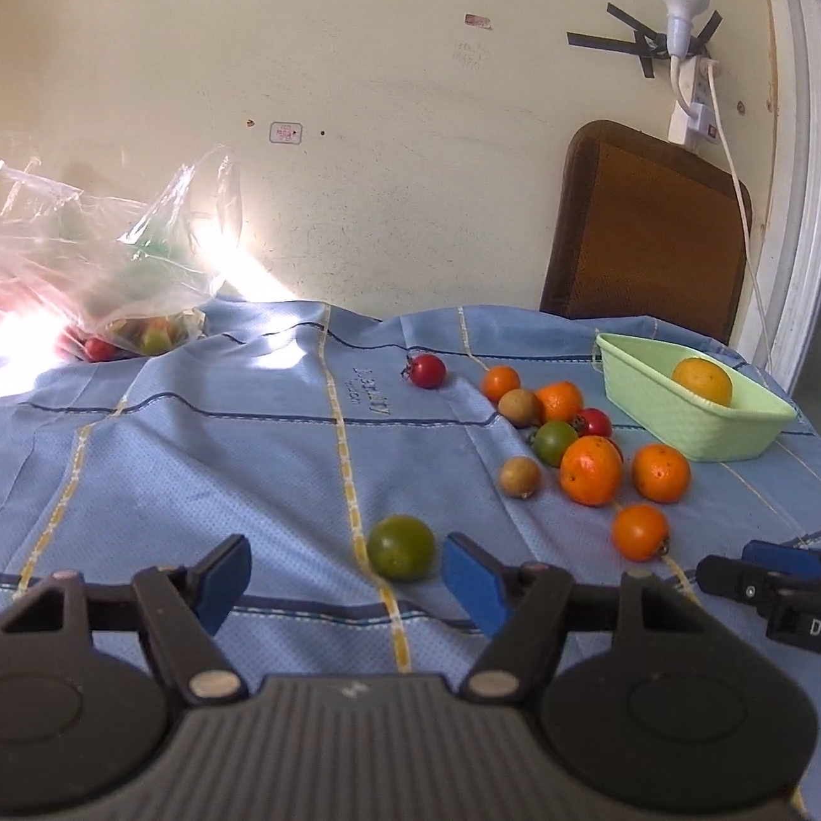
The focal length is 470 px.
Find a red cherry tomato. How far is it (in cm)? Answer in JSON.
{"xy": [424, 371], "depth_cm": 35.6}
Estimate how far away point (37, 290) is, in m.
0.29
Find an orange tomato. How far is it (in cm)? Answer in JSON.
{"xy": [589, 465], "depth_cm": 22.6}
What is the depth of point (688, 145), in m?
0.40
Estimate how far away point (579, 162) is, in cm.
42.6
